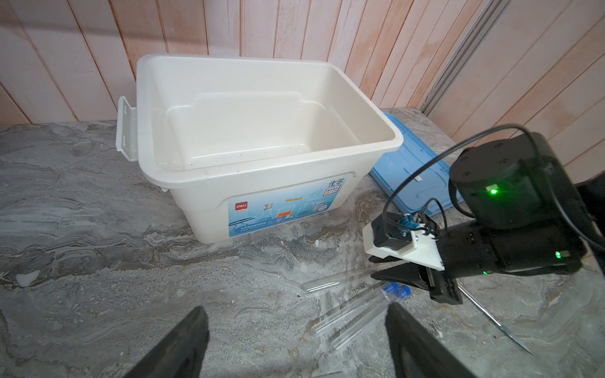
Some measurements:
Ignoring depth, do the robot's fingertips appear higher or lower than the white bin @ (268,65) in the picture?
lower
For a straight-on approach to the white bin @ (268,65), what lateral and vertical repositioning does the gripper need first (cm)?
4.3 to the left, 11.1 up
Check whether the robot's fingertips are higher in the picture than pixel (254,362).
yes
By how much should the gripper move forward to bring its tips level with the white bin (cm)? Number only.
35.9
